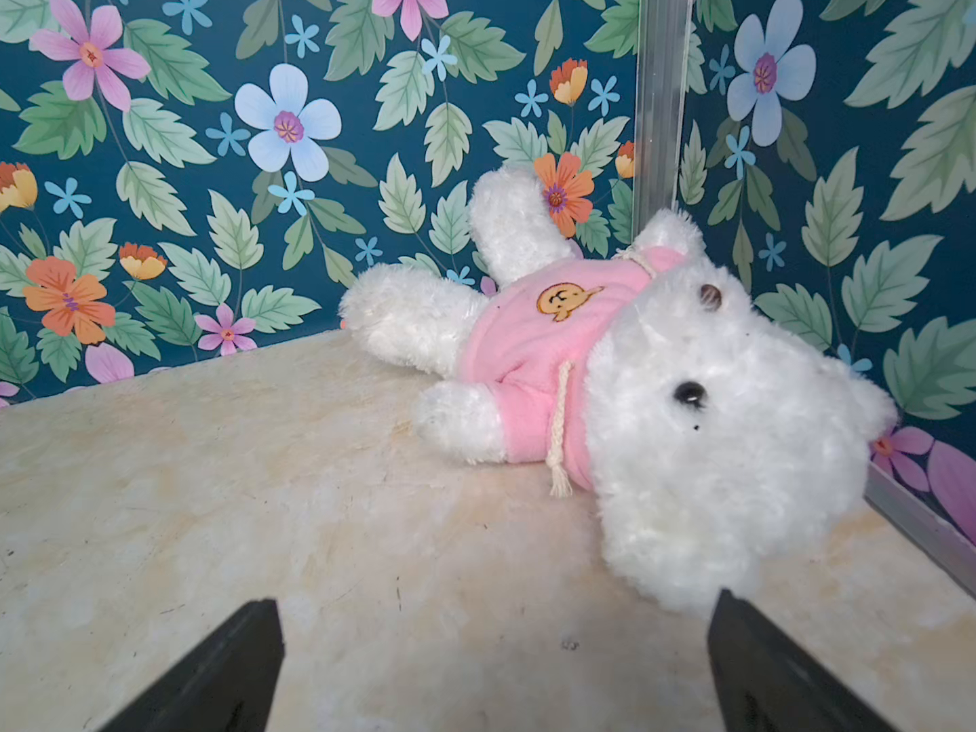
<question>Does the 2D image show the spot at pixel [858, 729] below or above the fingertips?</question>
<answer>below</answer>
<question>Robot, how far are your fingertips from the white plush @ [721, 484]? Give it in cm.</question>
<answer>13.1</answer>
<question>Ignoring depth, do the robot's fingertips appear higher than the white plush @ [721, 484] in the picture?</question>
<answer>no</answer>
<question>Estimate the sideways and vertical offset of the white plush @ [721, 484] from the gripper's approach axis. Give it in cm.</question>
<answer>right: 9.6, down: 3.4</answer>
